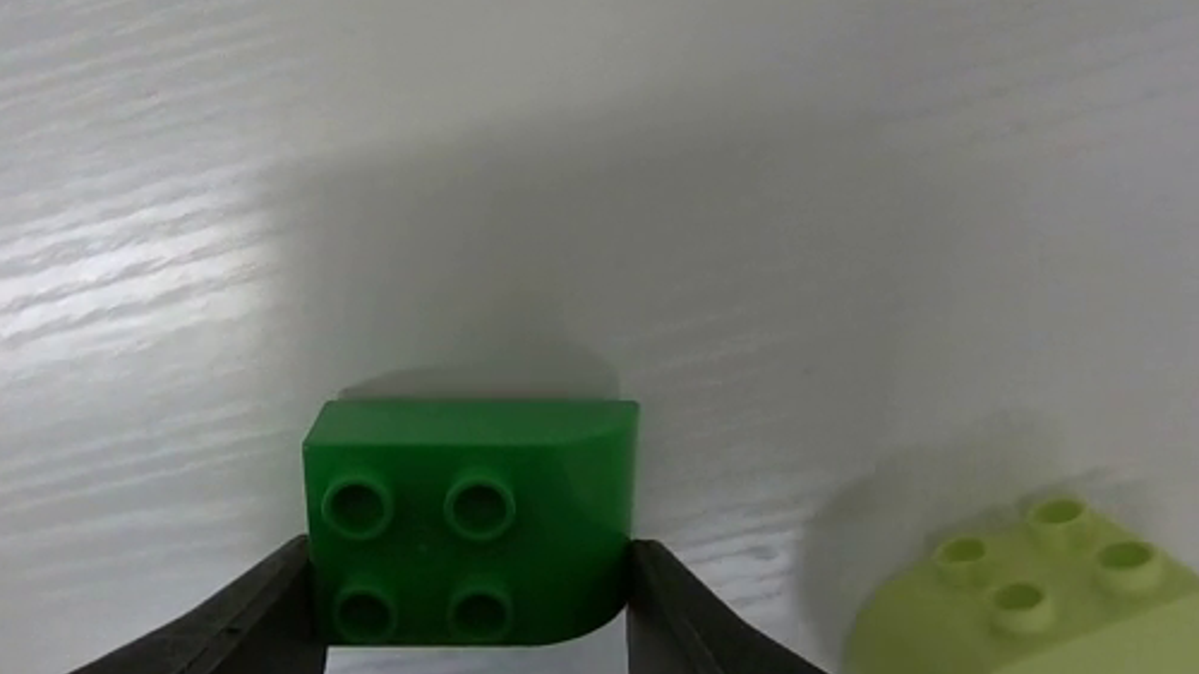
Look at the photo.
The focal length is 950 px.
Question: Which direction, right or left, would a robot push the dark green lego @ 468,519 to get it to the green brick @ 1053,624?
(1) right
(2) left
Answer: 1

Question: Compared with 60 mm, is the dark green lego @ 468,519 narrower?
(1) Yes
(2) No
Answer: 1

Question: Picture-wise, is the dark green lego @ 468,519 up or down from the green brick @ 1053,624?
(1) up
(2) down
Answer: 1

